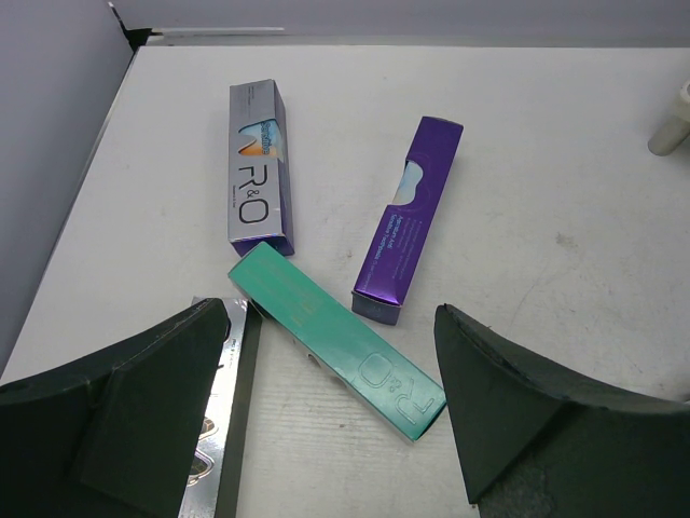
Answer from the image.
(1) Could you work out the distance between the silver carton near column 261, row 166 and the purple carton near column 410, row 221?
Solution: About 14.6 centimeters.
(2) Depth reading at the silver carton near column 261, row 166?
Solution: About 38.5 centimeters.
(3) Tell me how far into the scene the purple carton near column 410, row 221 sits, measured from the camera.
Solution: About 34.2 centimeters.
(4) how far away is the teal carton near column 335, row 345 from the camera in this shot
Solution: About 30.1 centimeters.
